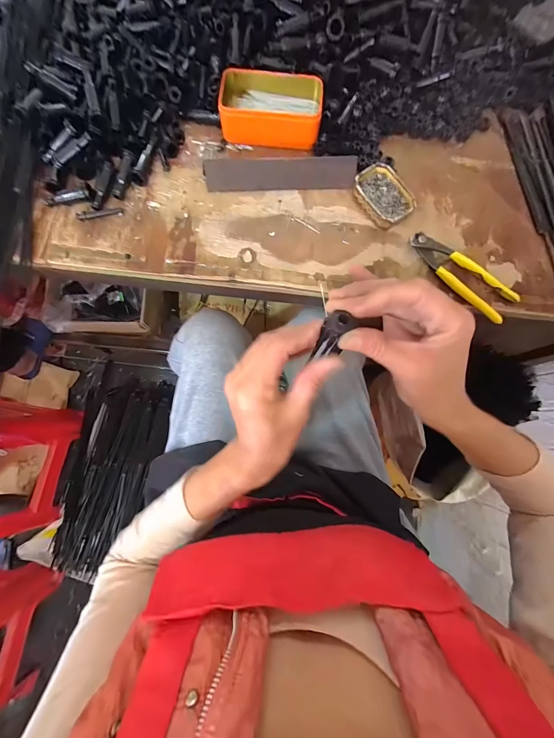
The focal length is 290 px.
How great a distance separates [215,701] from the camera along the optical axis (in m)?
0.16

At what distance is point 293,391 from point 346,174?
36.9 centimetres

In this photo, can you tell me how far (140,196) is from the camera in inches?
16.92

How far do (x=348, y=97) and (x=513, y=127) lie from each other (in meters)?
0.26

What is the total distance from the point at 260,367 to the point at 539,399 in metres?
0.69

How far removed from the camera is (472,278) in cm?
40.5

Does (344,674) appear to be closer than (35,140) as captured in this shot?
Yes

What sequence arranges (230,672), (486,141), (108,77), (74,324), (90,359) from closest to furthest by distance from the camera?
(230,672), (108,77), (486,141), (74,324), (90,359)

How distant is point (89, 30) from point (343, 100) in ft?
1.18

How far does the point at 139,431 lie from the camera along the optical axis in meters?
0.95

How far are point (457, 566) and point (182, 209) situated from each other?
3.467ft

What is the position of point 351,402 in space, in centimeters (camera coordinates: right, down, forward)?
(11.8, 5.2, 46.3)

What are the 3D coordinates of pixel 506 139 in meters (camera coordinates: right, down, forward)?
(0.348, -0.349, 0.447)

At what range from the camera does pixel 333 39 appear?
0.40 metres

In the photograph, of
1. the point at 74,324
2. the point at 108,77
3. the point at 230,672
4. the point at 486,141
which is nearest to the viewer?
the point at 230,672

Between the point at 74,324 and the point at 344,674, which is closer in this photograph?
the point at 344,674

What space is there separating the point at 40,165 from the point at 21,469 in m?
1.00

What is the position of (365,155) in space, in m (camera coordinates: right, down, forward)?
(0.130, -0.315, 0.434)

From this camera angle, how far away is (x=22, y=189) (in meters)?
0.41

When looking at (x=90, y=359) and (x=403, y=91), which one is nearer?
(x=403, y=91)

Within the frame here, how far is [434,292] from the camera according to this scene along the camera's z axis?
193 mm

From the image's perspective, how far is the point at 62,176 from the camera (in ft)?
1.38

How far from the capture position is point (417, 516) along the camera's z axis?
1.03 meters
